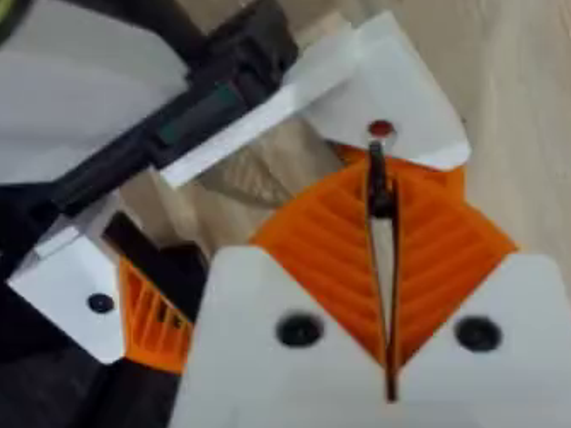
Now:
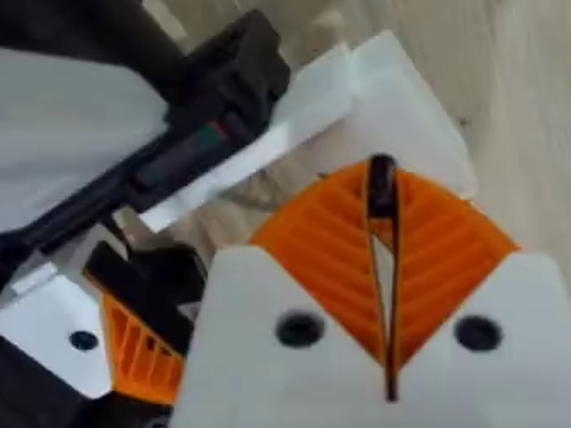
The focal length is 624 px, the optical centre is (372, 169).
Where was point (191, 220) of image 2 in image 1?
[195, 216]
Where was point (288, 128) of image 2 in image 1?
[297, 89]
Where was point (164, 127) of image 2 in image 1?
[184, 86]
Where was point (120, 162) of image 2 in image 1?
[143, 120]
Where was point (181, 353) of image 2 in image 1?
[191, 322]
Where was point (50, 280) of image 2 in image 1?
[72, 242]
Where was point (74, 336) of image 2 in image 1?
[92, 299]
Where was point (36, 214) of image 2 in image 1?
[65, 167]
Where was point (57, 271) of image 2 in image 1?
[79, 234]
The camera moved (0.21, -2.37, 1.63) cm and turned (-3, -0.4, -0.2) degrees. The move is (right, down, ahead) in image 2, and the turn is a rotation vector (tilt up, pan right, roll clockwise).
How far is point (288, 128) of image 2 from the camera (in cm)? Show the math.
In image 1: (297, 89)
Lens distortion: small
Without the rotation = (297, 89) rotated by (3, 0.4, 0.2) degrees = (301, 55)
Shift in y = 55 - 128 = -73 px
Pixels from centre = 55 - 169 = -114 px
Depth = (focal length * move down - pixels from centre * move ahead) / shift = (624 * (-2.37) - (-114) * 1.63) / (-73) = (-1478.88 - (-185.82)) / (-73) = -1293.06 / (-73) = 17.7 cm
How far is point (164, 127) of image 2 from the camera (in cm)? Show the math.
In image 1: (184, 86)
Lens distortion: small
Without the rotation = (184, 86) rotated by (3, 0.4, 0.2) degrees = (188, 52)
Shift in y = 52 - 127 = -75 px
Pixels from centre = 52 - 169 = -117 px
Depth = (focal length * move down - pixels from centre * move ahead) / shift = (624 * (-2.37) - (-117) * 1.63) / (-75) = (-1478.88 - (-190.71)) / (-75) = -1288.17 / (-75) = 17.2 cm
